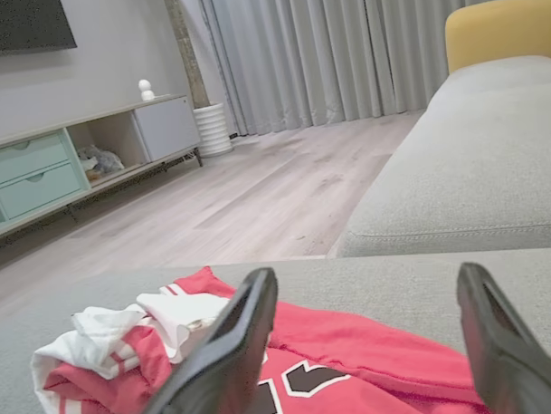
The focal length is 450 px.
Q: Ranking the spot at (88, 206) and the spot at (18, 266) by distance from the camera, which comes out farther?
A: The spot at (88, 206)
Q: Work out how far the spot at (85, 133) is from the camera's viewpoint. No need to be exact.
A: Approximately 2.9 metres
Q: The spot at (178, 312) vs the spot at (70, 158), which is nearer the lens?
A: The spot at (178, 312)
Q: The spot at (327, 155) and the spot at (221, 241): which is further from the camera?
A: The spot at (327, 155)
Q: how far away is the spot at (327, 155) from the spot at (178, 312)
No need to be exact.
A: Approximately 2.4 metres
